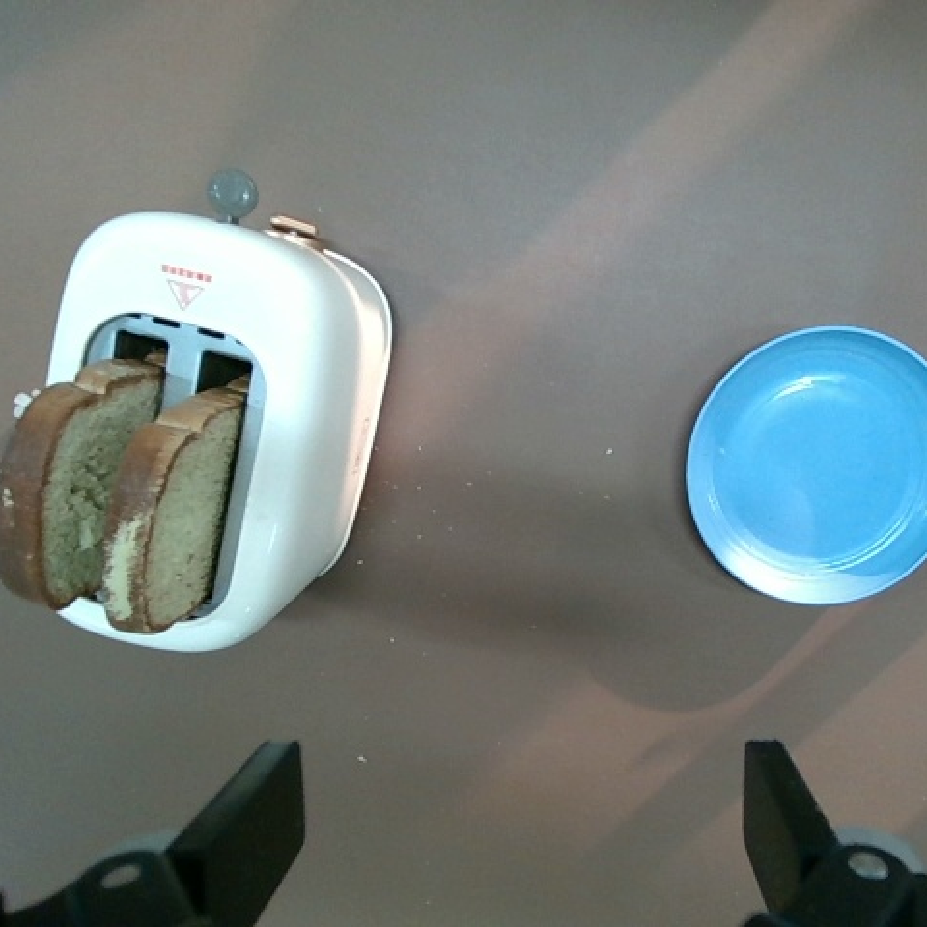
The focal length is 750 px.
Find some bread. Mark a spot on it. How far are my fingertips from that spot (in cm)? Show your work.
Where the fingertips would meet: at (527, 754), depth ≈ 16.4 cm
Bread: at (72, 435), depth ≈ 31.2 cm
Forward = object depth - fingertip depth = 31.2 - 16.4 = 14.8 cm
Right of the fingertips ≈ -20.1 cm
Down from the fingertips ≈ -7.7 cm
Distance = √(forward² + right² + down²) = √(14.8² + (-20.1)² + (-7.7)²) = 26.1 cm
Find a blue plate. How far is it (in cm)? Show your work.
Position in the image: (827, 449)
Opposite edges: (826, 329), (826, 603)
Span in the image = 603 - 329 = 274 px
Real span ≈ 19.9 cm
Depth = focal length × real span / span in the image = 750 × 19.9 / 274 = 54.5 cm
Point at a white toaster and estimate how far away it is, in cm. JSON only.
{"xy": [240, 300], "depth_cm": 35.8}
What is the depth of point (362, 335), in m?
0.429
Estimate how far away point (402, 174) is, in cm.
50.5
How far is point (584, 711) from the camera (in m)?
0.580
